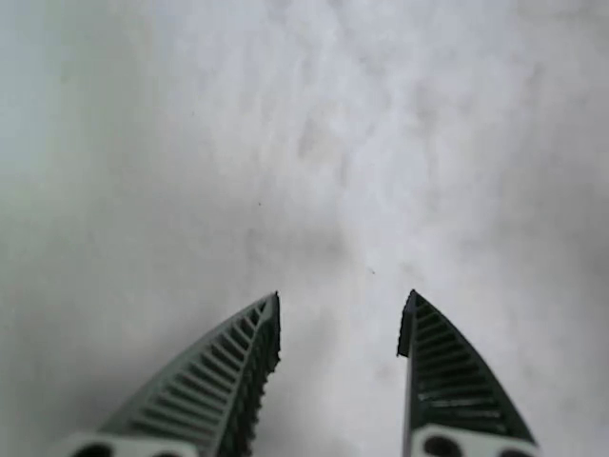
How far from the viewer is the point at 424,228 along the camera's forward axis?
0.134m

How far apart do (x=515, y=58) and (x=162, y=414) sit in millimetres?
130

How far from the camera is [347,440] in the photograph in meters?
0.144

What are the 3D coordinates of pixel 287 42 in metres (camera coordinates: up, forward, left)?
(0.055, 0.133, 0.002)

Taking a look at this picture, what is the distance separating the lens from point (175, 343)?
0.146 meters

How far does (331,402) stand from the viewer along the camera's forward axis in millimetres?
143

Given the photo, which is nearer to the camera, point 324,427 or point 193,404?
point 193,404

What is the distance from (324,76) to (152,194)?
0.218 ft

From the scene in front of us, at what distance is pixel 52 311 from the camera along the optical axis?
0.493 feet

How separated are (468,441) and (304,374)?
0.250 feet

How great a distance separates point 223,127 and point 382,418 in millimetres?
107

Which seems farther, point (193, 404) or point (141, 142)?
point (141, 142)

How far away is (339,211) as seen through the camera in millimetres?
136

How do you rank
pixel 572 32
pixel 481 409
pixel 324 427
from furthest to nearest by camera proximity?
1. pixel 324 427
2. pixel 572 32
3. pixel 481 409

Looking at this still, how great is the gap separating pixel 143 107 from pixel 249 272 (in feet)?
0.208

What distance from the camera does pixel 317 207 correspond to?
0.447 ft

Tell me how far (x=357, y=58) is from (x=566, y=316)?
0.331 ft

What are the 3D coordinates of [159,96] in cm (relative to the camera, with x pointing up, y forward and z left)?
(4.0, 13.9, 4.3)

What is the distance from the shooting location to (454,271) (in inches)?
5.28

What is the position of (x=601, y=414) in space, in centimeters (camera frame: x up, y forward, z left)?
(-6.0, 13.5, -9.7)

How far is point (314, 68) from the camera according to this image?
0.435ft

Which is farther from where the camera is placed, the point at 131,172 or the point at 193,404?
the point at 131,172

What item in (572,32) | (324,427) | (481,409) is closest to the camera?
(481,409)
